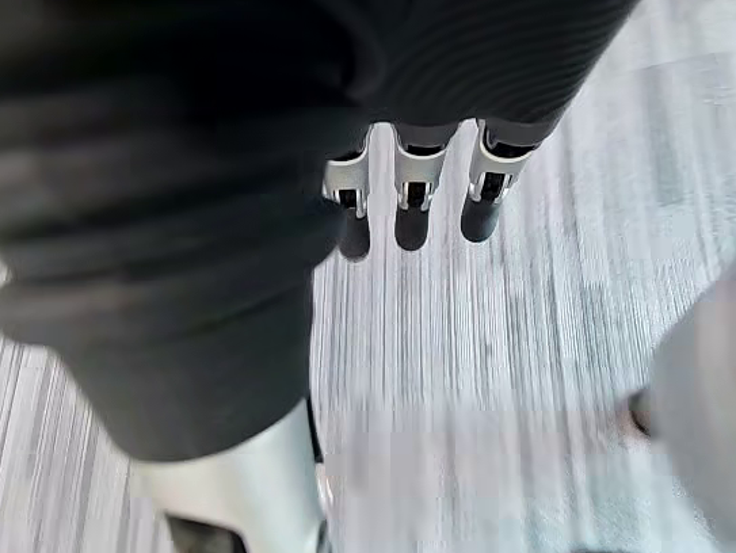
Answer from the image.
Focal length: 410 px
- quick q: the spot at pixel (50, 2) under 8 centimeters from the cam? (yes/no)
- Yes
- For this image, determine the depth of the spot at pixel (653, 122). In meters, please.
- Roughly 0.514 meters.
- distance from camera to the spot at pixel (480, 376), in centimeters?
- Roughly 55.0 centimeters from the viewpoint.
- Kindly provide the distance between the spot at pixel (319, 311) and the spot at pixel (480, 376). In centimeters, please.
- Around 27.7 centimeters, point to point.
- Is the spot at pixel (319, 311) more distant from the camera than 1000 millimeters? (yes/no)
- No
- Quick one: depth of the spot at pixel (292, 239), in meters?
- Around 0.061 meters.
